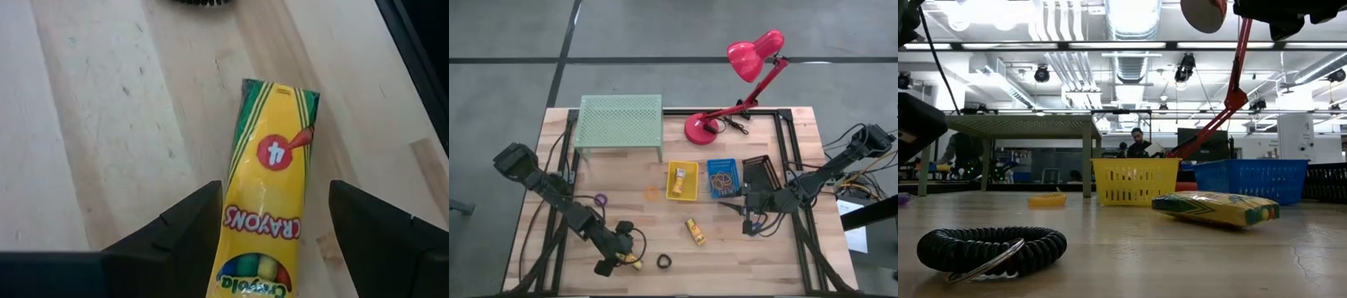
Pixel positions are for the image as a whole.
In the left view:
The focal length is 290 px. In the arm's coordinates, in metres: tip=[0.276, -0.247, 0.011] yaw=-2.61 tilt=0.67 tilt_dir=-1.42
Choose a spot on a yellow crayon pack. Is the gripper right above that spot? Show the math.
Yellow crayon pack: pixel (268, 191)
Where the gripper would land: (275, 191)
Error right in the picture: about -0.003 m
Error up in the picture: about -0.001 m
Picture right, in the arm's axes = (cos(yaw), sin(yaw)) = (cos(-2.61), sin(-2.61)) = (-0.862, -0.507)
Picture up, in the arm's axes = (-sin(yaw), cos(yaw)) = (0.507, -0.862)
Move = error right * picture right + error up * picture up = -0.003 * (-0.862, -0.507) + (-0.001) * (0.507, -0.862) = (0.002, 0.002) m
New position = tip + move = (0.276, -0.247) + (0.002, 0.002) = (0.278, -0.245) m
Length of the move = sqrt(0.002^2 + 0.002^2) = 0.003 m
Lined up (within 0.02 m)? 0.003 < 0.02, so yes
